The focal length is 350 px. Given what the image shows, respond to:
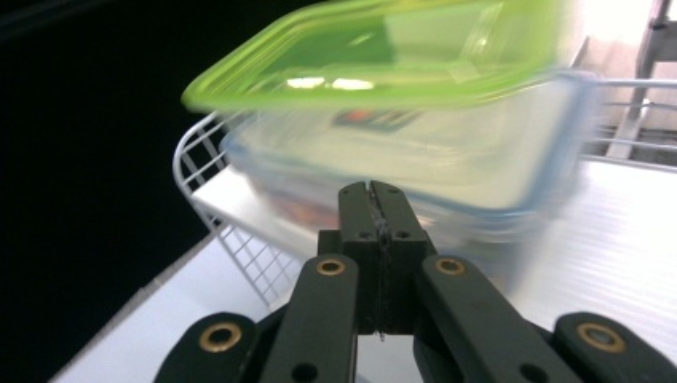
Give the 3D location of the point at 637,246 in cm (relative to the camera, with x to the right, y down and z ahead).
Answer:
(15.1, 2.7, 17.3)

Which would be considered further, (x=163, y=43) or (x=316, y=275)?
(x=163, y=43)

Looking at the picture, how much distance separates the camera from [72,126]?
0.836 meters

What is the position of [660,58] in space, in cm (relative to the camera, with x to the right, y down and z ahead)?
(119.0, -49.4, 127.1)

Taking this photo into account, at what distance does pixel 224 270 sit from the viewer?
522 mm

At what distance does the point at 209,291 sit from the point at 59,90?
29.30 inches

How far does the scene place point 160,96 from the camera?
1.035 meters

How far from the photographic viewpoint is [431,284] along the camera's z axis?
2.63 inches

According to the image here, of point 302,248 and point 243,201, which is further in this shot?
point 243,201

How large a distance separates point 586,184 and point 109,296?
3.639 feet

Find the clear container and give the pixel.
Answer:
(463,160)

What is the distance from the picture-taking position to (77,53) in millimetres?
867

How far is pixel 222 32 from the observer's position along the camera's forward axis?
113.7cm

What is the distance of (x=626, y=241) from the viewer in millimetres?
176

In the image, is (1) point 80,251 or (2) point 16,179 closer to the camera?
(2) point 16,179

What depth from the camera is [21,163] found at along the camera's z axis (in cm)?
76.6

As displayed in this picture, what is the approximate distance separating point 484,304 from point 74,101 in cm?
110.8

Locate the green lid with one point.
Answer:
(384, 55)

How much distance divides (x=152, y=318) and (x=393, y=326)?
513mm
